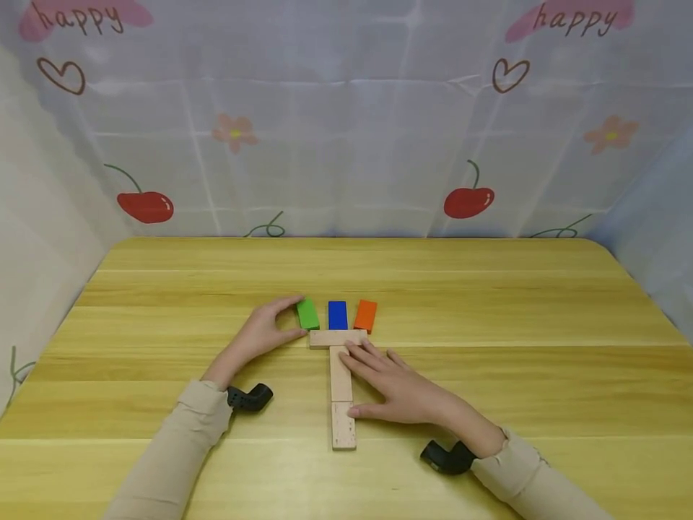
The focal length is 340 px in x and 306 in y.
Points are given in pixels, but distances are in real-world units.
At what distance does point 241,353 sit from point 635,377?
0.561 m

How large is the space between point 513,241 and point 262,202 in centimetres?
52.1

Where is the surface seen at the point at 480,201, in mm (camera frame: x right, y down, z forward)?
(256, -124, 678)

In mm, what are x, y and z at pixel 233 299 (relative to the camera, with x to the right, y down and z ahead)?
(-197, 77, 589)

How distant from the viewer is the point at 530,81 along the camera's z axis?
0.514 meters

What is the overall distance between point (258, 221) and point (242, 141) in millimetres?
188

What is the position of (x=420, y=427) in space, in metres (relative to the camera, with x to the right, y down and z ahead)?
(0.095, 0.240, 0.450)

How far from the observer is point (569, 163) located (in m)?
0.626

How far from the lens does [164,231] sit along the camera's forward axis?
2.210 ft

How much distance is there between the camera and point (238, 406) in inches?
16.99

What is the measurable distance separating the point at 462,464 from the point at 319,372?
0.209 metres

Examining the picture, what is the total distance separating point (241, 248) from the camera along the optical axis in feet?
2.228

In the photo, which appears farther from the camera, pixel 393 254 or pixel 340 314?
pixel 393 254

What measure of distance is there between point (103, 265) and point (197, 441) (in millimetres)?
432

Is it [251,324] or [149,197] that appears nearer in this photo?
[251,324]

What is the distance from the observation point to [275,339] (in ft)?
1.612

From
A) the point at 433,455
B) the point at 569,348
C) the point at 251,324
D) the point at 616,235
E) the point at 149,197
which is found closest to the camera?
the point at 433,455

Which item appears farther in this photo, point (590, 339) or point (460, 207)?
point (460, 207)

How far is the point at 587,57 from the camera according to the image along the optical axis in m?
0.502

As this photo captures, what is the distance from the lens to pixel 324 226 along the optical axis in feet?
2.289

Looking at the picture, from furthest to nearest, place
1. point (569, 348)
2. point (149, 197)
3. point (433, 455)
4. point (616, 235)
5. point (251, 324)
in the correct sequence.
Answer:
point (616, 235)
point (149, 197)
point (569, 348)
point (251, 324)
point (433, 455)

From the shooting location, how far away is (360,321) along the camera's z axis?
556mm

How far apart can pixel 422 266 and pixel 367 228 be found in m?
0.139
